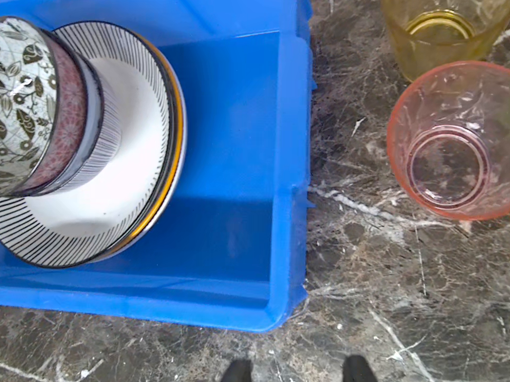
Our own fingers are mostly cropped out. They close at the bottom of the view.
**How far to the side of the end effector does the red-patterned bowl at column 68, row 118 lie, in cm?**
Approximately 14.9 cm left.

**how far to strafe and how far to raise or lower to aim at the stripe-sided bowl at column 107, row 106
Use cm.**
Jog 14.2 cm left and 0.8 cm up.

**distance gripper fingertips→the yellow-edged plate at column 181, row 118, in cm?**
23.9 cm.

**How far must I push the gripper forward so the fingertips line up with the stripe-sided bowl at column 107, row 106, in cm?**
20.3 cm ahead.

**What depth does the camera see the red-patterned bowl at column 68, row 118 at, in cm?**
23.5 cm.

